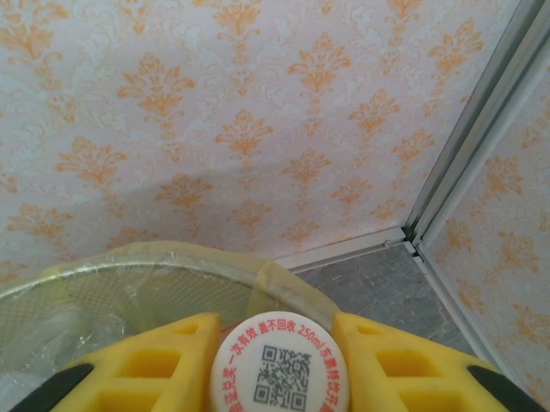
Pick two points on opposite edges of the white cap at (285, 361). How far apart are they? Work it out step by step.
Real size ≈ 2.7 cm
Edge pixels: (214, 361), (344, 361)
Size in pixels = 344 - 214 = 130 px
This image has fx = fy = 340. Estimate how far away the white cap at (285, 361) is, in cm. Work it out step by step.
Depth = focal length · real size / size in pixels = 340 · 2.7 / 130 = 7.1 cm
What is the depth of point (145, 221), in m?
0.378
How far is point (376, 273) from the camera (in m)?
0.486
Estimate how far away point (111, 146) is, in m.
0.297
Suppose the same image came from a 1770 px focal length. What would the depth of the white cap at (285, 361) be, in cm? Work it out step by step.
Depth = focal length · real size / size in pixels = 1770 · 2.7 / 130 = 36.8 cm
